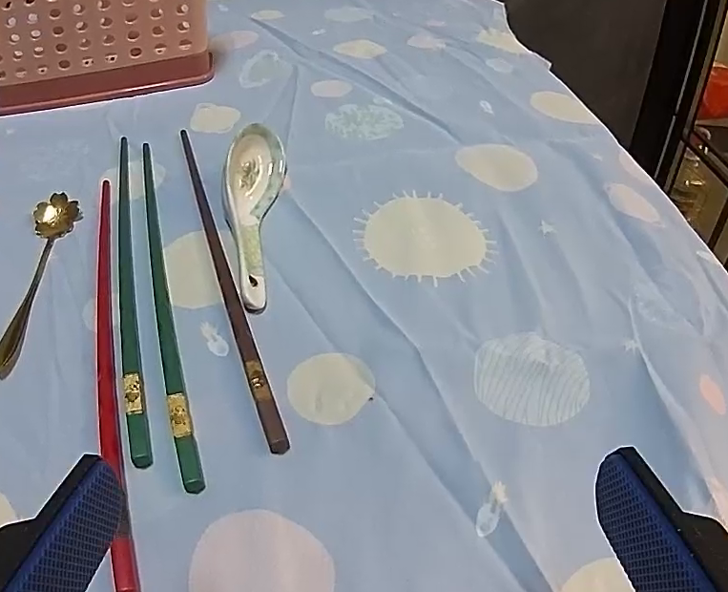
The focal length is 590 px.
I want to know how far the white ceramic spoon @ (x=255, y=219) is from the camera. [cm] 29.3
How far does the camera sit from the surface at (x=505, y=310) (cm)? 25.7
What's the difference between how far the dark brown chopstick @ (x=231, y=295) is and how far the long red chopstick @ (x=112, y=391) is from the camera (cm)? 4.1
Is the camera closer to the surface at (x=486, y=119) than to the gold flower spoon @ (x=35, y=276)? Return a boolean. False
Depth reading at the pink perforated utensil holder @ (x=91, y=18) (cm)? 35.9
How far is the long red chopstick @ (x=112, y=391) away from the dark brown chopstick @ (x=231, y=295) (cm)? 6.9
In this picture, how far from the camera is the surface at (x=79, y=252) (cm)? 27.6
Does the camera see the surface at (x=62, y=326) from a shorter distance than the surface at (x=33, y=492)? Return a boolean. False
